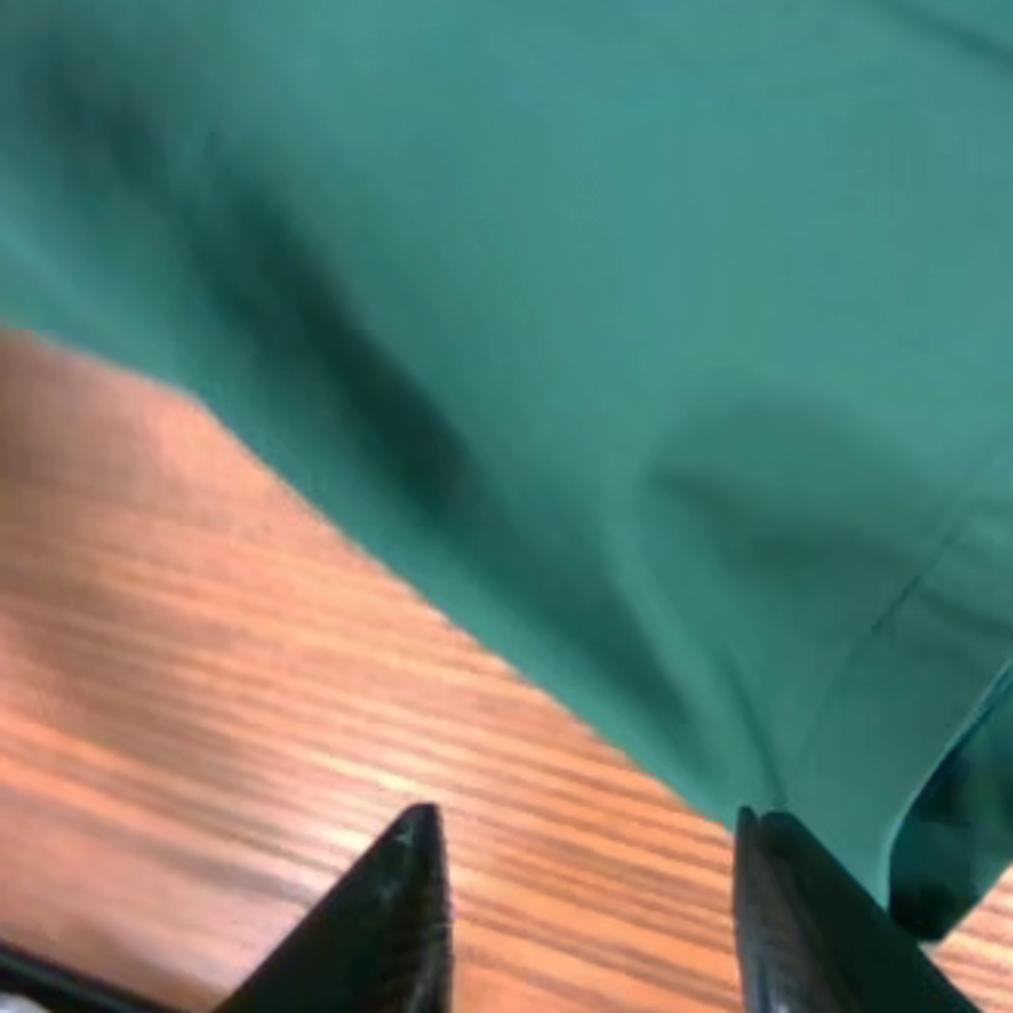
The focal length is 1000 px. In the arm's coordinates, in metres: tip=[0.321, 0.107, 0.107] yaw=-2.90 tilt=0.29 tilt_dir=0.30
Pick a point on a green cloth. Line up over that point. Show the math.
Green cloth: at (805, 290)
Where the gripper would land: (787, 419)
Gap right in the picture ≈ 0.001 m
Gap up in the picture ≈ 0.025 m
Picture right, in the arm's axes = (cos(yaw), sin(yaw)) = (cos(-2.90), sin(-2.90)) = (-0.971, -0.239)
Picture up, in the arm's axes = (-sin(yaw), cos(yaw)) = (0.239, -0.971)
Move = gap right · picture right + gap up · picture up = 0.001 · (-0.971, -0.239) + 0.025 · (0.239, -0.971) = (0.005, -0.025) m
Target = tip + move = (0.321, 0.107) + (0.005, -0.025) = (0.326, 0.082) m
Length of the move = √(0.005² + (-0.025)²) = 0.025 m
Lined up already (within 0.02 m)? 0.025 ≥ 0.02, so no
